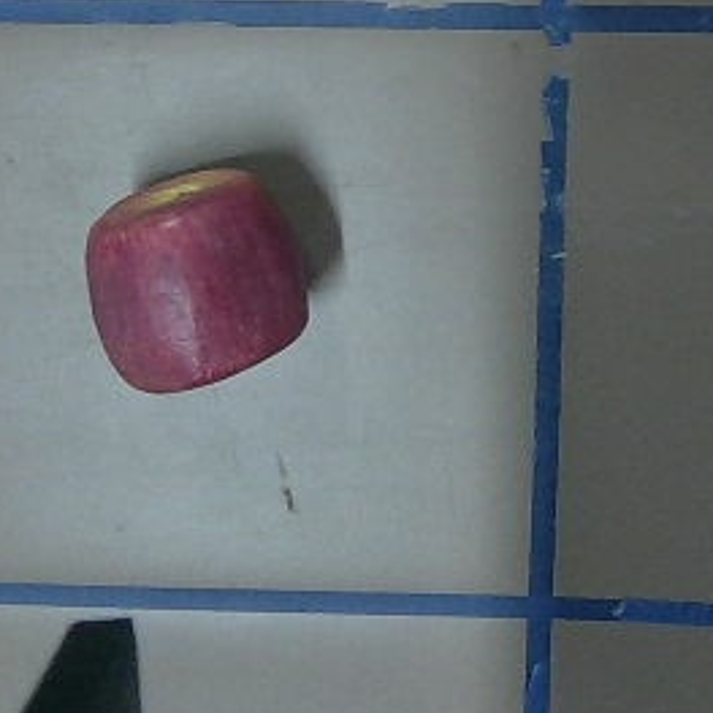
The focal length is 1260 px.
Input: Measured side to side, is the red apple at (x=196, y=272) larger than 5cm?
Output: yes
